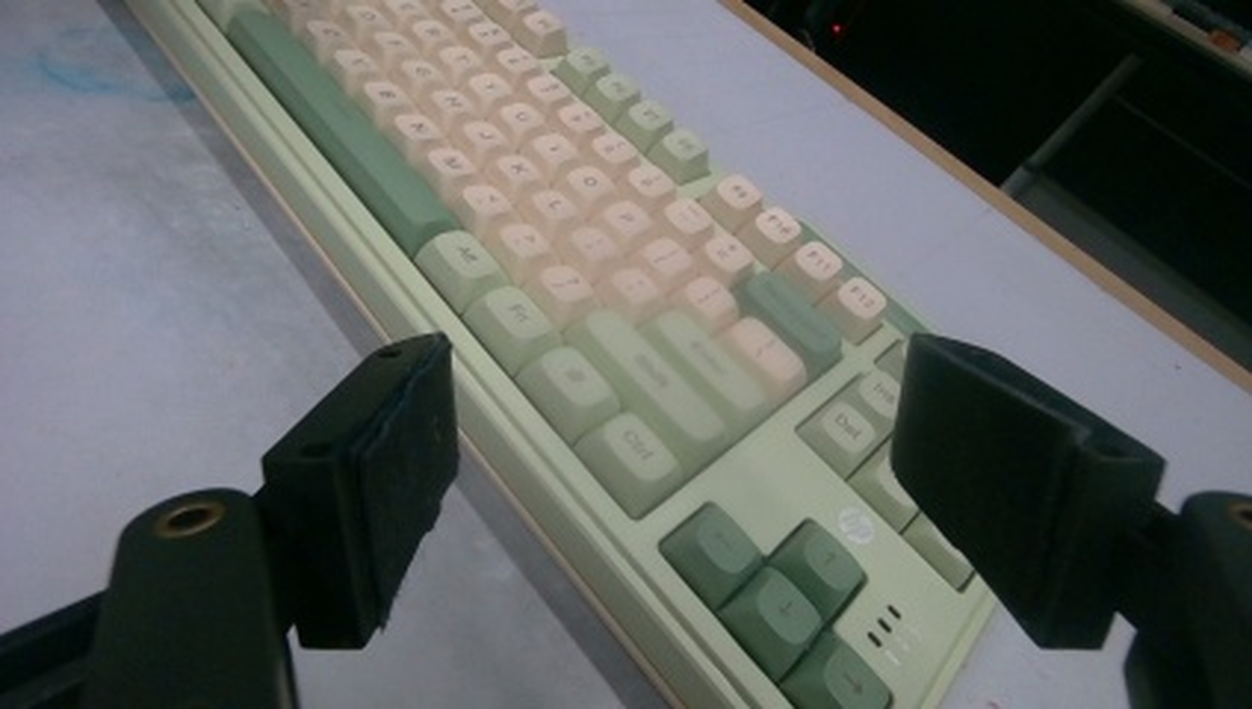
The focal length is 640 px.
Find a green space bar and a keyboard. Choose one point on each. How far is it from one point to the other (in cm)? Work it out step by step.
Green space bar: pixel (394, 190), depth ≈ 18.3 cm
Keyboard: pixel (527, 217), depth ≈ 19.7 cm
Difference in the image plane ≈ 3.6 cm
Depth difference = 19.7 - 18.3 = 1.4 cm
Straight-line distance = √(difference in the image plane² + depth difference²) = √(3.6² + 1.4²) = 3.9 cm
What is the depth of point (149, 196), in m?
0.187
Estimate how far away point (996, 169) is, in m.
1.516
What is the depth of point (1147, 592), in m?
0.065
